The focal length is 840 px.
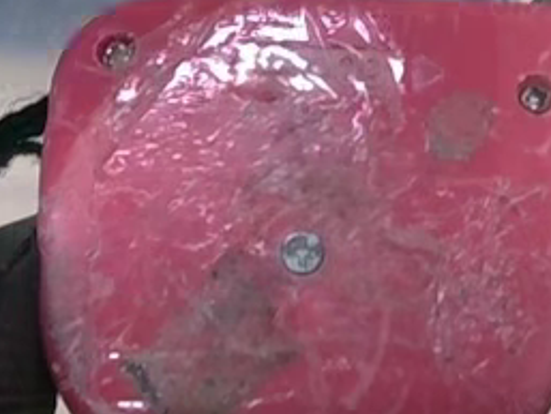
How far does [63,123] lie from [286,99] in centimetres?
2.4

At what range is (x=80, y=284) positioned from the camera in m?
0.09

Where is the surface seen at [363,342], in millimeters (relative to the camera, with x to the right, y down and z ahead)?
(9, 14, 88)

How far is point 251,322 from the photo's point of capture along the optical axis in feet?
0.29

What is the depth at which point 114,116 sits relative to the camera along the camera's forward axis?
0.293 ft

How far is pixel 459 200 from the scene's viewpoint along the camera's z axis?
0.09 meters

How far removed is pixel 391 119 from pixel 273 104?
0.49 inches

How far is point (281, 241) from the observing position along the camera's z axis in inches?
3.48

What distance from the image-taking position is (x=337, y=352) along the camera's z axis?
0.289 ft

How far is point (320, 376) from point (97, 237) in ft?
0.09

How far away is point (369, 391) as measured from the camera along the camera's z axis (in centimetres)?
8.8

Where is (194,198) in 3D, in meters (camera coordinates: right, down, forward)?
(-0.008, -0.001, 0.089)

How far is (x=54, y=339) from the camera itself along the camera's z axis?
89mm

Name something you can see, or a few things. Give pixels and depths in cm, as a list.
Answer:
- tape measure [311,249]: 8.8 cm
